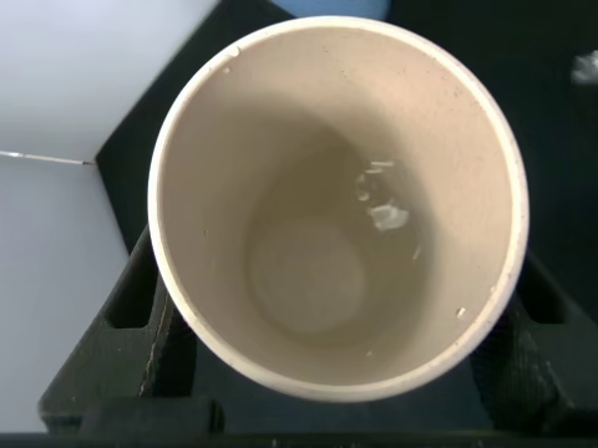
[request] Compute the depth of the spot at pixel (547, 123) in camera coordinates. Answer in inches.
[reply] 10.4
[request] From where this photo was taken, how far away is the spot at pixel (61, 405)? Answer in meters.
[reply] 0.064
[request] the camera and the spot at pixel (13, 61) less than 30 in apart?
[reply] yep
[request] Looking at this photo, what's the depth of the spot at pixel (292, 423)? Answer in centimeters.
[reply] 36.4
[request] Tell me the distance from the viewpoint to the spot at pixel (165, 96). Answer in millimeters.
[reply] 492
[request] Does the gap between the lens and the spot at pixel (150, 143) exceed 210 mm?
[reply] yep
